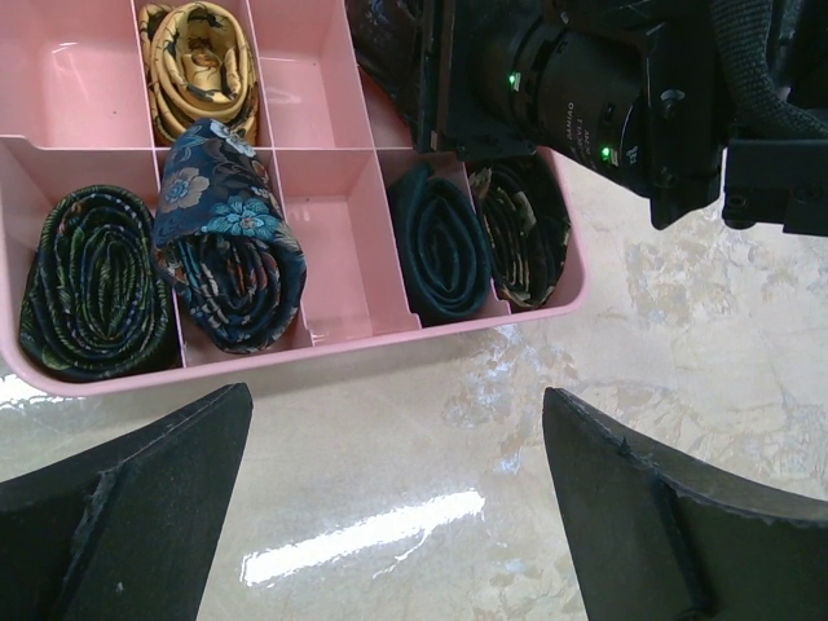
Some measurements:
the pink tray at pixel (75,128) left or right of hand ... left
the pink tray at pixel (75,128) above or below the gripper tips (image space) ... above
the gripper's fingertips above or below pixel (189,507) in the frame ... above
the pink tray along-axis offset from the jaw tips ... 20 cm
